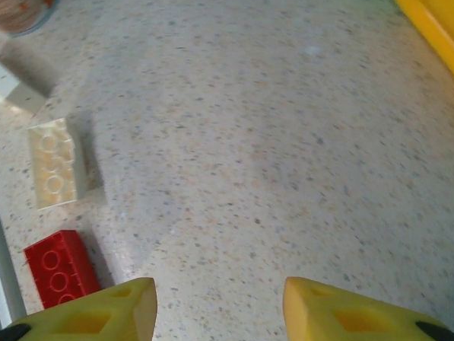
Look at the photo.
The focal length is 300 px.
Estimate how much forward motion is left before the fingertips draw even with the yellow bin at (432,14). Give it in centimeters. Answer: About 14.6 cm, forward only.
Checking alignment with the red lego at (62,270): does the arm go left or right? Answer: It's left for the red lego at (62,270).
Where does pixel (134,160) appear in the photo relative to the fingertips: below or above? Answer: In the photo, pixel (134,160) is above the fingertips.
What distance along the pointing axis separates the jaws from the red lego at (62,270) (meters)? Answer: Something like 0.087 m.
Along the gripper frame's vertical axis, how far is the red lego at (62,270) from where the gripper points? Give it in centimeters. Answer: The gripper's vertical error to the red lego at (62,270), expressed in its own frame, is 7.3 cm down.
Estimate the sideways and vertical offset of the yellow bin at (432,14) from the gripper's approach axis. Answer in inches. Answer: Aligning the claw with the yellow bin at (432,14) in the tool frame takes 5.3 in to the right and 3.3 in up.
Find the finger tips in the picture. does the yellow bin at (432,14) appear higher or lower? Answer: In the picture, the yellow bin at (432,14) appears higher than the finger tips.
